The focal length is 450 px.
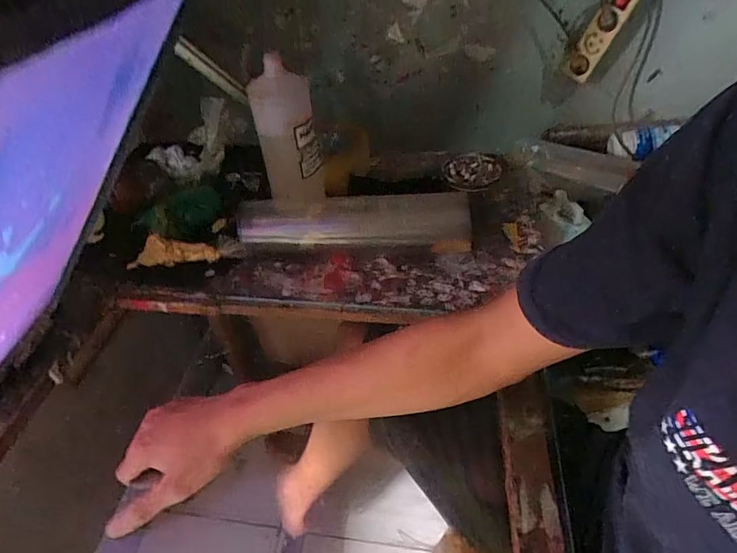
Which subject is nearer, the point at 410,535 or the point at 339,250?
the point at 339,250

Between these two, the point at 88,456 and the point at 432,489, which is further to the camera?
the point at 88,456

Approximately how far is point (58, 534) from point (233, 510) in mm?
343

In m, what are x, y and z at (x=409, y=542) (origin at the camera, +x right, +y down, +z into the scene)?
(0.085, 0.552, 0.941)

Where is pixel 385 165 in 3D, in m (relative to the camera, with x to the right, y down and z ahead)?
(0.031, -0.203, 0.834)

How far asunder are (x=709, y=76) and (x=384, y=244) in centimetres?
82.7

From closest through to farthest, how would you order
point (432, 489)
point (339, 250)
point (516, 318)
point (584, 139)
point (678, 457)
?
point (678, 457)
point (516, 318)
point (432, 489)
point (339, 250)
point (584, 139)

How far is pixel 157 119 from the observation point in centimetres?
81.6

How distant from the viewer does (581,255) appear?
0.987 ft

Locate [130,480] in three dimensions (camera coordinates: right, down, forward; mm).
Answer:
(-222, 190, 423)

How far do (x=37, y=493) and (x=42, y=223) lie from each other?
57.2 cm

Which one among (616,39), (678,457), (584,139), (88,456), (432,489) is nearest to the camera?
(678,457)

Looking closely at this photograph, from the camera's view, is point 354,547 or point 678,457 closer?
point 678,457

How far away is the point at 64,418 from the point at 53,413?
1.9 centimetres

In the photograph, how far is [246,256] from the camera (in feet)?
2.07

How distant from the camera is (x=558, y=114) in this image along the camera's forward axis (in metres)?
1.02

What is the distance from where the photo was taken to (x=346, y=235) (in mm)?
617

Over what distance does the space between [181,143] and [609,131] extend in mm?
927

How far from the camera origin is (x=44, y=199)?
35.2cm

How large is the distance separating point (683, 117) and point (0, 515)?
4.694 ft

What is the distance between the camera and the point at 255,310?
1.945 ft

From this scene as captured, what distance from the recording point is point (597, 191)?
2.897ft

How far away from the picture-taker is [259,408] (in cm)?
40.9
